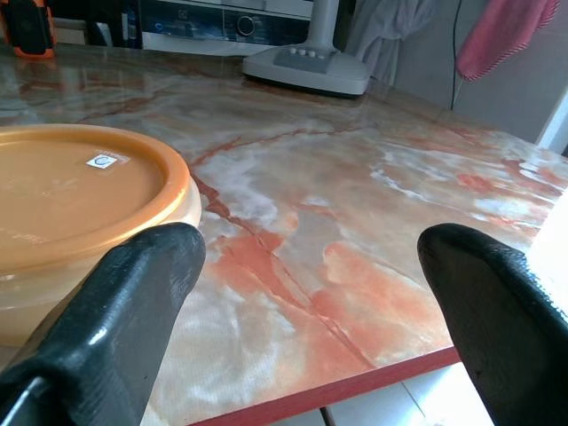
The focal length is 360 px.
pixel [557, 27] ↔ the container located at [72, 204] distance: 0.838 meters
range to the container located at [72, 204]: 0.157 meters
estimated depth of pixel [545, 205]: 0.355 meters
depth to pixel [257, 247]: 0.232 meters
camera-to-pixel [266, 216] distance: 0.264 meters
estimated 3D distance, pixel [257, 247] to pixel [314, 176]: 0.129 meters
